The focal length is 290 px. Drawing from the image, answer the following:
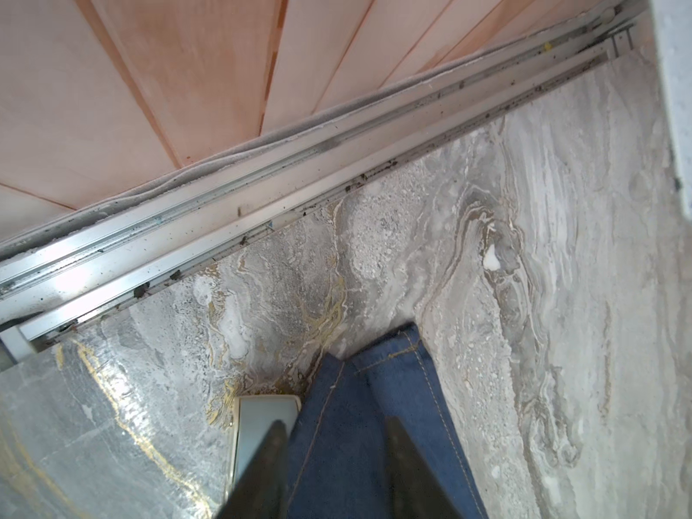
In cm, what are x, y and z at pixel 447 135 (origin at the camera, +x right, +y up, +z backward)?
(8.3, 9.6, -24.5)

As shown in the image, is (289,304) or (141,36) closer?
(141,36)

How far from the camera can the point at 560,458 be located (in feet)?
0.958

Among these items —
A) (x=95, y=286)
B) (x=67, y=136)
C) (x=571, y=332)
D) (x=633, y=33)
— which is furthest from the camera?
(x=633, y=33)

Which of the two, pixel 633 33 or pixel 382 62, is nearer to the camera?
pixel 382 62

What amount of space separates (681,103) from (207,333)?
0.243m

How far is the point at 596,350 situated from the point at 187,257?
393 millimetres

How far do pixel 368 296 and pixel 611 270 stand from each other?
28.4 cm

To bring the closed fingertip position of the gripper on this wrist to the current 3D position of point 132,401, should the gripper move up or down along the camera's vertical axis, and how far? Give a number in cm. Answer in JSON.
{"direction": "down", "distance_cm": 2.5}

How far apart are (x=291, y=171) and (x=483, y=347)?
21.1 cm

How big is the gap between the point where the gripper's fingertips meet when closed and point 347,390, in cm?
9.9

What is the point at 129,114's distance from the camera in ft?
0.430

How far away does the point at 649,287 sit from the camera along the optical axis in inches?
13.53

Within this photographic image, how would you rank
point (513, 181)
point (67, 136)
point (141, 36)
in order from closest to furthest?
1. point (141, 36)
2. point (67, 136)
3. point (513, 181)

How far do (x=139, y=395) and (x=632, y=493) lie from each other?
507 mm

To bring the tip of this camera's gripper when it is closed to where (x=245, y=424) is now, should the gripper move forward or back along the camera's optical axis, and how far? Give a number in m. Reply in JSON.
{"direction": "forward", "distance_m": 0.063}

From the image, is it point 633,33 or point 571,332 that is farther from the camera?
point 633,33

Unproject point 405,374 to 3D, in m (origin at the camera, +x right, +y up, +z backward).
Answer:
(0.044, -0.083, -0.223)

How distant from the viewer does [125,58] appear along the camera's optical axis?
0.105m

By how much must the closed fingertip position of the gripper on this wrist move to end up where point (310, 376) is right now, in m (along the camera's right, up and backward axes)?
(-0.022, -0.024, -0.107)

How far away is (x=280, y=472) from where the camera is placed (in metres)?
0.080

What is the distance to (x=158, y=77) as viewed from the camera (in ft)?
0.396

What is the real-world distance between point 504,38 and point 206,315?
339mm

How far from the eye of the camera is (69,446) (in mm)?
152

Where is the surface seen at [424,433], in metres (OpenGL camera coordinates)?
(0.061, -0.127, -0.226)

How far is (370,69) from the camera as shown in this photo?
21.7 centimetres

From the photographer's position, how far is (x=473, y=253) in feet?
0.829
